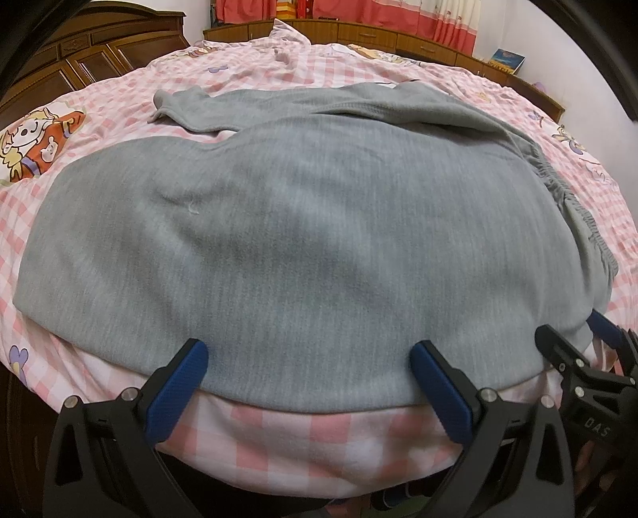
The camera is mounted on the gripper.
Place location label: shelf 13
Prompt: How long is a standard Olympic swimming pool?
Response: A standard Olympic swimming pool is 50 metres long.

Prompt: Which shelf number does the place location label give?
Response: The label gives shelf number 13.

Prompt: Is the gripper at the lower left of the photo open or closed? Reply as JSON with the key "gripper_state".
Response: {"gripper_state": "open"}

Prompt: Tell me the distance from the camera to the bed at 399,438. I need it in centimeters. Just the number.
Response: 8.8

Prompt: Of the two, the grey pants at 299,247 and the spot at 268,77, which one is farther back?
Response: spot at 268,77

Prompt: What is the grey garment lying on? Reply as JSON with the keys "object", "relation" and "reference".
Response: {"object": "grey garment", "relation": "on", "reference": "pink and white checked bedding"}

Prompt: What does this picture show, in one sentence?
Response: A grey garment is spread out on a bed with pink and white checked bedding, with black and blue gripper jaws in the foreground.

